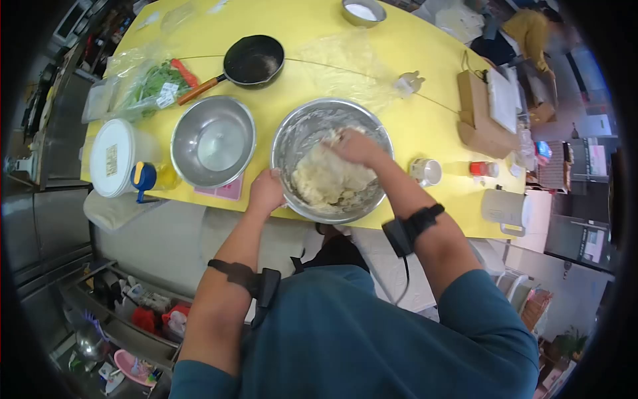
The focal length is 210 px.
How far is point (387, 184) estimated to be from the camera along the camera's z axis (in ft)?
1.203

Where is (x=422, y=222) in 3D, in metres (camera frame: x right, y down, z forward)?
(0.179, 0.039, 0.305)

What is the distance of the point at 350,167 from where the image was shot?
50.1 cm

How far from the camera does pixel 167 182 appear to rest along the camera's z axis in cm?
49.8

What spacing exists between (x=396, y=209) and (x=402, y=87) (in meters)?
0.484

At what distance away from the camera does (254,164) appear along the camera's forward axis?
55.3 cm

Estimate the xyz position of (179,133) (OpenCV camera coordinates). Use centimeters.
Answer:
(-34.6, -16.9, 42.2)

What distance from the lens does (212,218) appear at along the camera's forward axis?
2.177 feet

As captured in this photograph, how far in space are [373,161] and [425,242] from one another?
180 millimetres

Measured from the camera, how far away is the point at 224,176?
1.591ft

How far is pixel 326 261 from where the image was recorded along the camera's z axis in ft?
4.055

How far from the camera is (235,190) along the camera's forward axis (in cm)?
54.3

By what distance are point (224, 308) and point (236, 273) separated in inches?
2.40

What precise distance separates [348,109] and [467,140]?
530 mm

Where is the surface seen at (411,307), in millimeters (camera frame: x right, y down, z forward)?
(380, 421, 649)

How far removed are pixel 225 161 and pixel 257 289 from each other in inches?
14.99

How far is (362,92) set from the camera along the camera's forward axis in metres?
0.567
